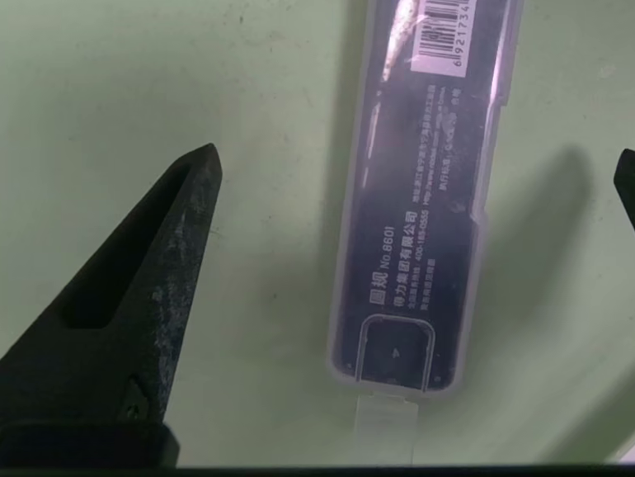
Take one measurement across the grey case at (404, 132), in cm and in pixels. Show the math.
Physical size ≈ 3.4 cm
Edges: (356, 125), (495, 145)
Size in pixels = sqrt((495 - 356)^2 + (145 - 125)^2) = 140 px
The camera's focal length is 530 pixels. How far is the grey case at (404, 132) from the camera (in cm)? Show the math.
Distance = focal length * physical size / size in pixels = 530 * 3.4 / 140 = 12.9 cm
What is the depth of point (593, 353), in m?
0.148
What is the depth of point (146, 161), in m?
0.148
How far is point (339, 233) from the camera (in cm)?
14.7
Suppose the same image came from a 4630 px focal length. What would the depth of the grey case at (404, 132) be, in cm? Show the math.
Distance = focal length * physical size / size in pixels = 4630 * 3.4 / 140 = 112.4 cm
